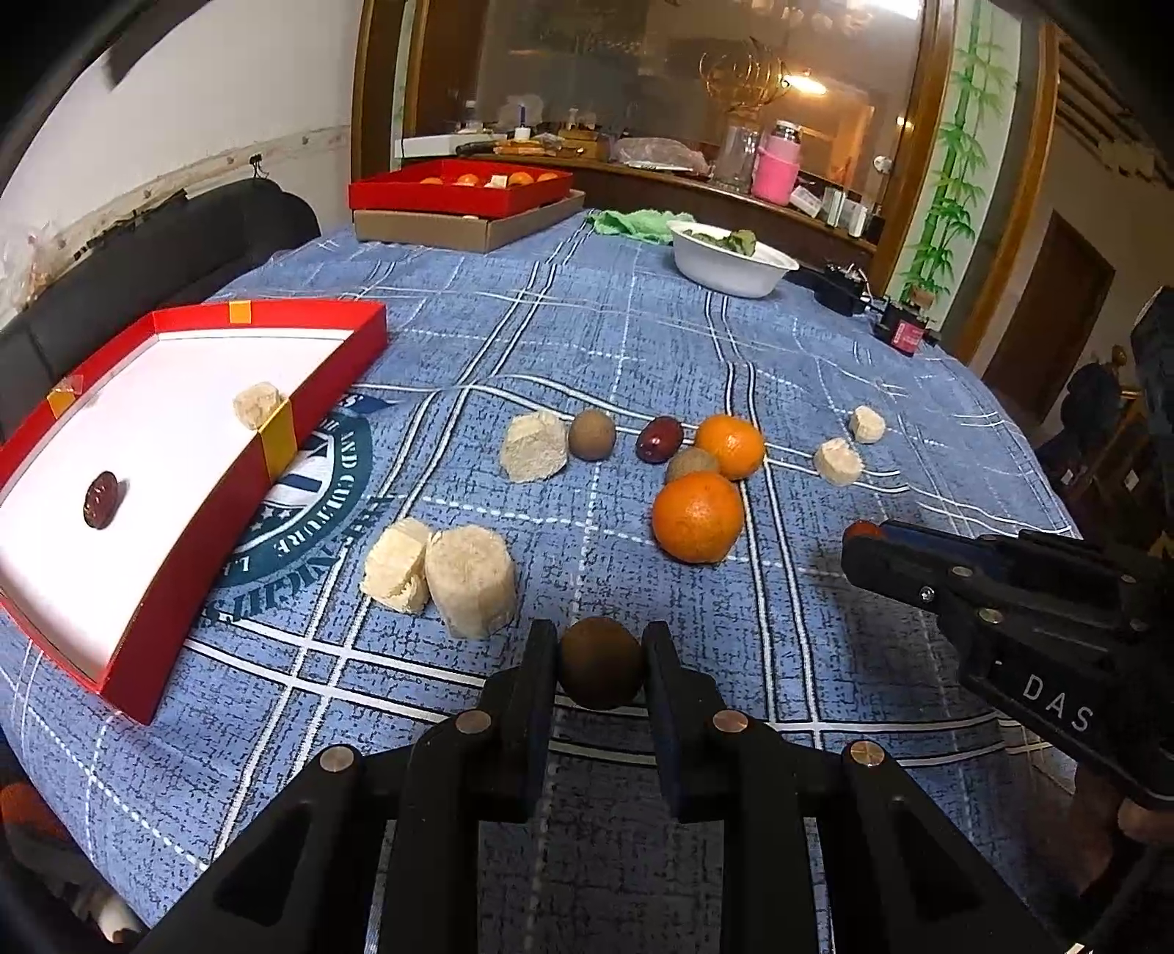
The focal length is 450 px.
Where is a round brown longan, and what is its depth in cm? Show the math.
Location: (602, 663)
Edges: (602, 616), (602, 710)
Size in the image = 710 - 616 = 94 px
True size ≈ 2.4 cm
Depth = focal length · true size / size in the image = 450 · 2.4 / 94 = 11.5 cm
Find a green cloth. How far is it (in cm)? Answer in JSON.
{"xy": [635, 221], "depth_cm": 51.5}
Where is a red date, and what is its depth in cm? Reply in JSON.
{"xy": [659, 439], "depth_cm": 19.7}
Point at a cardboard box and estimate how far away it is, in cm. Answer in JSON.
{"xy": [470, 232], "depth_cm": 39.2}
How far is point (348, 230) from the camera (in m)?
0.45
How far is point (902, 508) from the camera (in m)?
0.21
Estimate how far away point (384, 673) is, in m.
0.12
